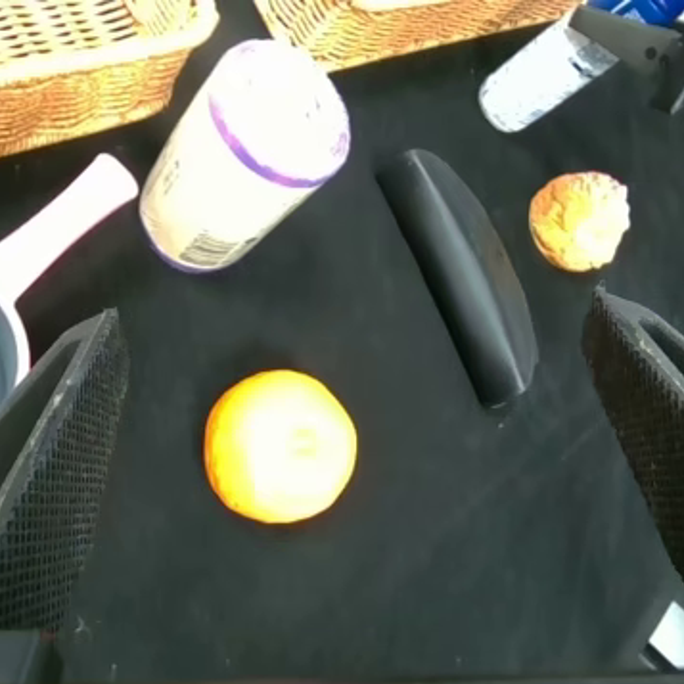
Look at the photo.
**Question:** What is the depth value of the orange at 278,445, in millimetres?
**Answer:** About 284 millimetres.

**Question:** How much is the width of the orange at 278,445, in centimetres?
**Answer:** Probably around 7.4 centimetres.

